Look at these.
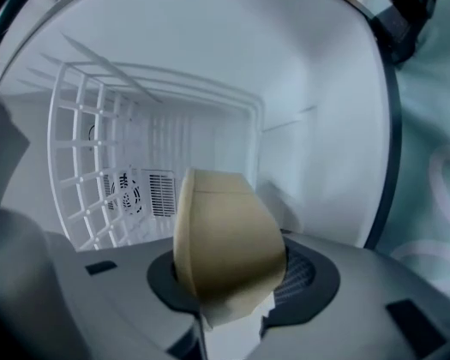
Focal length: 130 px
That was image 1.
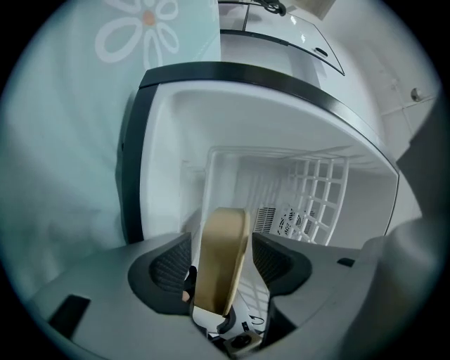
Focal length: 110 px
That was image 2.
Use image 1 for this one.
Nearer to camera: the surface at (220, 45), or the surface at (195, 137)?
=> When the surface at (220, 45) and the surface at (195, 137) are compared by distance to the camera, the closer is the surface at (220, 45).
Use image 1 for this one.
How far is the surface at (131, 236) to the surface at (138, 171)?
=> The Euclidean distance from the surface at (131, 236) to the surface at (138, 171) measures 0.167 m.
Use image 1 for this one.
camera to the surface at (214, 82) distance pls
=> Measured from the camera, the surface at (214, 82) is 0.119 m away.
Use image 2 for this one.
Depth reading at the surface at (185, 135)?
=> The surface at (185, 135) sits 0.099 m from the camera.
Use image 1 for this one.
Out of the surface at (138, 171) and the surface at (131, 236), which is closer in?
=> Of the two, the surface at (138, 171) and the surface at (131, 236), the one nearest the camera is the surface at (138, 171).
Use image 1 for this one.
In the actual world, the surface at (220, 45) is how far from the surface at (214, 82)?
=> Between the surface at (220, 45) and the surface at (214, 82), the distance is 0.059 m.
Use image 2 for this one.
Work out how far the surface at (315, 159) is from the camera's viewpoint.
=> The estimated depth of the surface at (315, 159) from the camera is 0.151 m.
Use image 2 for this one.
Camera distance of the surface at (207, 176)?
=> The surface at (207, 176) has a depth from the camera of 0.243 m.
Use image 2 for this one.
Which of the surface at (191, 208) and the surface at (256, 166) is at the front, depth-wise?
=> Between the surface at (191, 208) and the surface at (256, 166), the one that comes first in depth is the surface at (191, 208).
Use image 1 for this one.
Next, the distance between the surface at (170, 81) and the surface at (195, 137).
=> The Euclidean distance from the surface at (170, 81) to the surface at (195, 137) measures 0.109 m.
